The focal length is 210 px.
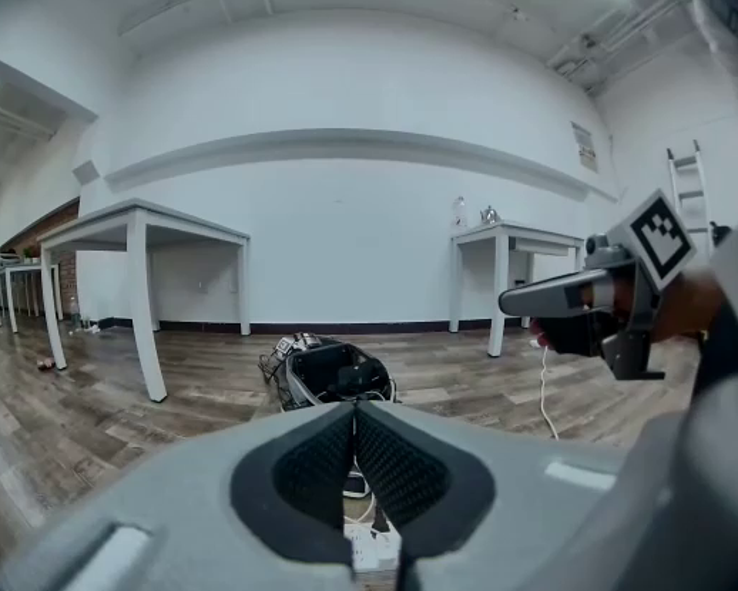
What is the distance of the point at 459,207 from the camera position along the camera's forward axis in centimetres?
157.4

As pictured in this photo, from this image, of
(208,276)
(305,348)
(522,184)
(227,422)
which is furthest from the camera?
(522,184)

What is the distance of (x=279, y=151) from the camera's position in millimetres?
1394

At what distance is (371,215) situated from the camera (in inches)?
60.20

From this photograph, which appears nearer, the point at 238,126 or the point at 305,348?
the point at 305,348

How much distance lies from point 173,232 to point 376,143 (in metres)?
1.482

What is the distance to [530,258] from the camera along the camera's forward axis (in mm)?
1707

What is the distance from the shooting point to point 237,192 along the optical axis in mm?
1396

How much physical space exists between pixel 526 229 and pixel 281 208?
1605 millimetres

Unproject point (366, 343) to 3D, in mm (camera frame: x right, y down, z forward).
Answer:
(-13, 321, 1401)

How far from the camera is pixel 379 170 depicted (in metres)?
1.494

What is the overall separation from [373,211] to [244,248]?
3.225 feet

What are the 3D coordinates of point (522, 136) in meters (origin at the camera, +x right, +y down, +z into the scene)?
(1.370, -1.416, 1.447)

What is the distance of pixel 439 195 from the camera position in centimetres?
156.4

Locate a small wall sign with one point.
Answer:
(586, 148)

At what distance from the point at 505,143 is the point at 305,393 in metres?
2.227

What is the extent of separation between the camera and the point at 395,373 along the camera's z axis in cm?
98.5

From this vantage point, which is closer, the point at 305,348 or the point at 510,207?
the point at 305,348
